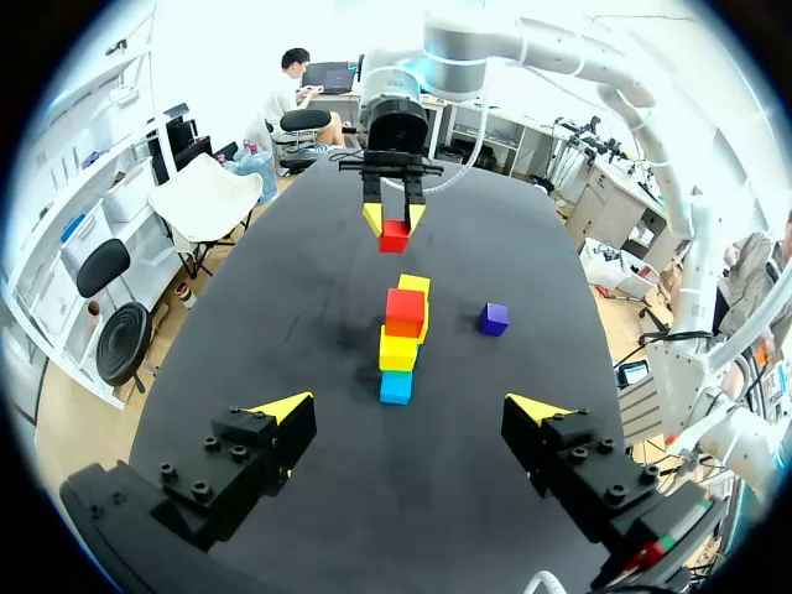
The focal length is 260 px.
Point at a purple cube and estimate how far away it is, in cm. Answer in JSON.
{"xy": [493, 321], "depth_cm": 32.3}
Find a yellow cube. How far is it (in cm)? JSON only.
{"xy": [397, 349], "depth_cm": 21.6}
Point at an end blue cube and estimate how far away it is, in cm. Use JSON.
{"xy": [397, 383], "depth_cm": 25.7}
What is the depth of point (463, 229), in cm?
48.5
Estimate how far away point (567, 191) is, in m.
2.300
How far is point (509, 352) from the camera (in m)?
0.331
